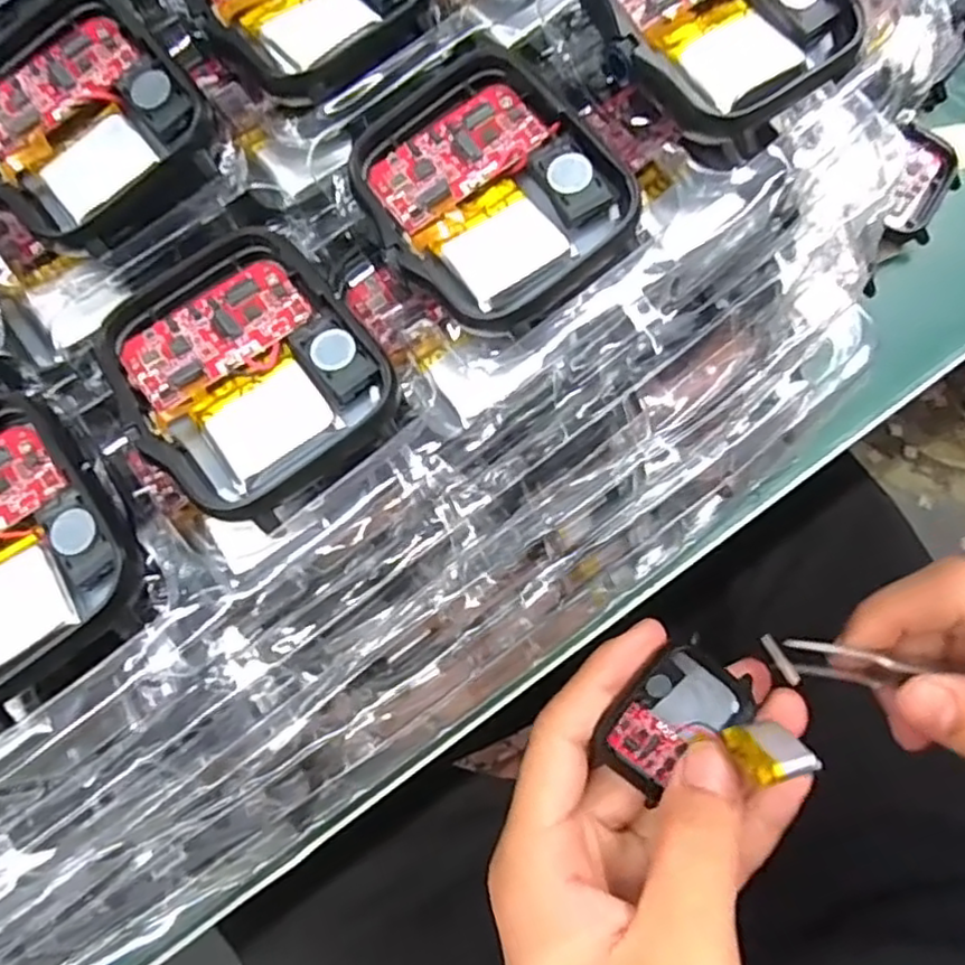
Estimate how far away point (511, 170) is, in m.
0.121
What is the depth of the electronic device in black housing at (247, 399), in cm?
11.9
